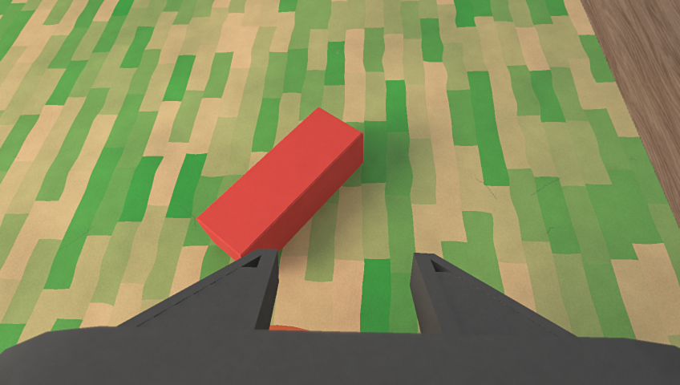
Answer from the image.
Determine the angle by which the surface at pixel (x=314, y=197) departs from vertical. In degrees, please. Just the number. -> 0
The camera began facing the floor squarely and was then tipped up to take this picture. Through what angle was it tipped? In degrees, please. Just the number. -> 31
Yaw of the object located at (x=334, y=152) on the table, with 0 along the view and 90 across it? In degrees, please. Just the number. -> 44
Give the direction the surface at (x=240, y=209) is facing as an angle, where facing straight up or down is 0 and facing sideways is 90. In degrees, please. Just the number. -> 0
